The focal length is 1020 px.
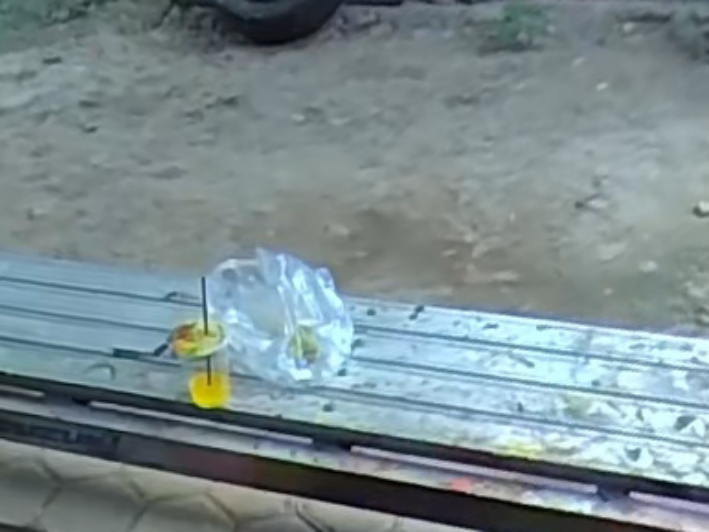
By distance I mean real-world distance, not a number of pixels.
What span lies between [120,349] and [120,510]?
53.9cm

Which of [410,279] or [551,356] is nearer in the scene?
[551,356]

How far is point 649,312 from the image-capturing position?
8.038ft

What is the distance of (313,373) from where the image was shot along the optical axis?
1.50m

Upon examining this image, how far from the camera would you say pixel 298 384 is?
1494 millimetres

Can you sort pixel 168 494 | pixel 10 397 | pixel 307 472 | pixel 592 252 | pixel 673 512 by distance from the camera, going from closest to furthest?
pixel 673 512 → pixel 307 472 → pixel 10 397 → pixel 168 494 → pixel 592 252

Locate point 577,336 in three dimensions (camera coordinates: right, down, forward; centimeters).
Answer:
(33.2, 10.6, 154.5)

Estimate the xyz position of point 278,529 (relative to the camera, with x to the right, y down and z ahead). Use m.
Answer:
(-0.146, 0.506, 1.931)

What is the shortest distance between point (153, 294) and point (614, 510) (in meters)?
0.83

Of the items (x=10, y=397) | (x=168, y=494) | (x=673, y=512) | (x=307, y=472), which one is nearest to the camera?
(x=673, y=512)

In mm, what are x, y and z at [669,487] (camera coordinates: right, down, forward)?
(394, 278, 1297)

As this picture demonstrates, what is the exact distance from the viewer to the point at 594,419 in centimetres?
139.9

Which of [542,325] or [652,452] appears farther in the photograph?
[542,325]

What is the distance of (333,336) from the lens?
1.54 meters

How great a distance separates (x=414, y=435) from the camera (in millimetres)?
1407

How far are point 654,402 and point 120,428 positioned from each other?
0.77 metres

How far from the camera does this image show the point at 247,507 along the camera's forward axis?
2.03 m

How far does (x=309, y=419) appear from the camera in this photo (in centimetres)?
145.2

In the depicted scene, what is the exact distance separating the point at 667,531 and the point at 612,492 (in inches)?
3.22

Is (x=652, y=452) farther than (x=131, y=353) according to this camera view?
No

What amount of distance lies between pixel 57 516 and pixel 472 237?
1432 millimetres

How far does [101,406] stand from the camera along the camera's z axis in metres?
1.52

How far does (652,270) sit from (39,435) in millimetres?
1573
